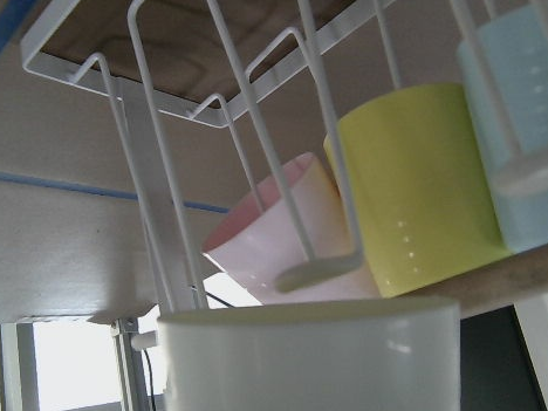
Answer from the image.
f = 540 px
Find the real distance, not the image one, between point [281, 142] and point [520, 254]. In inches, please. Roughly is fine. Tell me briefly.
Just about 11 inches.
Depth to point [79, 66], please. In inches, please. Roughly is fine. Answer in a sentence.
Its depth is about 11 inches.
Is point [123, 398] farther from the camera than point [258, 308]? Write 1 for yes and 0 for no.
1
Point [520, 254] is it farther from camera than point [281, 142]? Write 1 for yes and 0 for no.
0
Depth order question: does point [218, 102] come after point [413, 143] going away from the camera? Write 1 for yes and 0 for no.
1
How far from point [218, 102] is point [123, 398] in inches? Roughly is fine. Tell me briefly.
23 inches
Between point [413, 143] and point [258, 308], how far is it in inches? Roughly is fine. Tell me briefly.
roughly 5 inches
